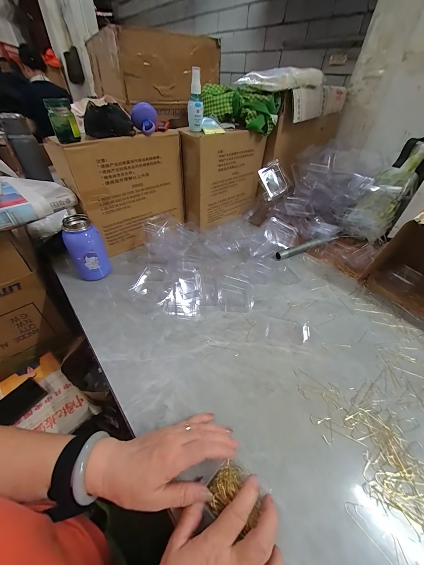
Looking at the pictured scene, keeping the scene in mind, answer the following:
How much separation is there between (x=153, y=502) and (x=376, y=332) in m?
0.48

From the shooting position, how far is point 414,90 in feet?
2.15

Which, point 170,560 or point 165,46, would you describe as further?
point 165,46

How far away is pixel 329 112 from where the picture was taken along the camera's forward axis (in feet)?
2.42

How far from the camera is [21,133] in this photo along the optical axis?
71.7cm

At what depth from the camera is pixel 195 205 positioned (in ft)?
2.24

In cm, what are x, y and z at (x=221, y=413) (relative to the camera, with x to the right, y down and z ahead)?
(1.4, 19.8, 33.2)

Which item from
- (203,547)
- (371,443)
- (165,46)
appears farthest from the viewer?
(165,46)

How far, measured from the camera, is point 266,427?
32.3 centimetres

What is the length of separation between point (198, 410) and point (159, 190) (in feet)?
1.81

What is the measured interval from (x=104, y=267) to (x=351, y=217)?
764 millimetres

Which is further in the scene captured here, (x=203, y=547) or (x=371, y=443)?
(x=371, y=443)

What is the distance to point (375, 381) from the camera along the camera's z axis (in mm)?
382

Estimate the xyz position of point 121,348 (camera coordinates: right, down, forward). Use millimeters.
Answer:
(-168, 122, 410)

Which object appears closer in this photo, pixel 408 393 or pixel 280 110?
pixel 408 393

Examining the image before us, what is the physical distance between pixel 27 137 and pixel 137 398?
91.1cm

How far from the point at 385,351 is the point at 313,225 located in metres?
0.43

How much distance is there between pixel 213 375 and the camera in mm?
377

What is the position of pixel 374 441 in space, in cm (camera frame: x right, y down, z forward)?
(23.2, 22.8, 31.5)

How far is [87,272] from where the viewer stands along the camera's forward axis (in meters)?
0.52

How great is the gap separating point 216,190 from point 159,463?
65.2cm

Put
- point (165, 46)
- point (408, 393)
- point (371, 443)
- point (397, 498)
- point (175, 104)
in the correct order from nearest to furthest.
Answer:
point (397, 498), point (371, 443), point (408, 393), point (165, 46), point (175, 104)

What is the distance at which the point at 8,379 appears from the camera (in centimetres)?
61.8
